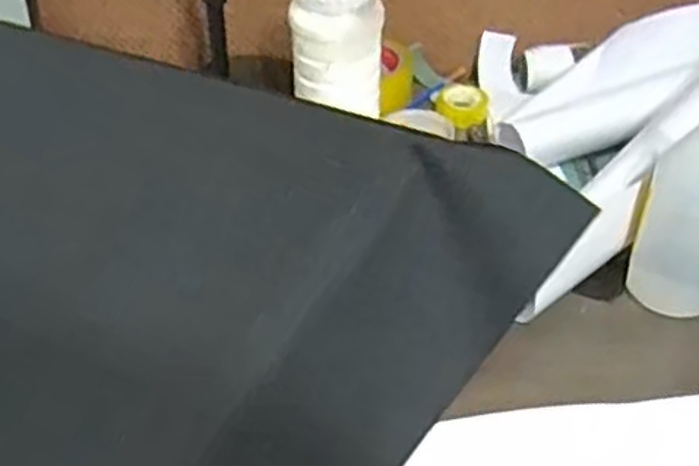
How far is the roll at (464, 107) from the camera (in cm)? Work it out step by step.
Opposite edges: (434, 106), (488, 106)
Real size ≈ 5.5 cm
Size in pixels = 488 − 434 = 54 px
Focal length ≈ 910 px
Distance = focal length × real size / size in pixels = 910 × 5.5 / 54 = 92.7 cm
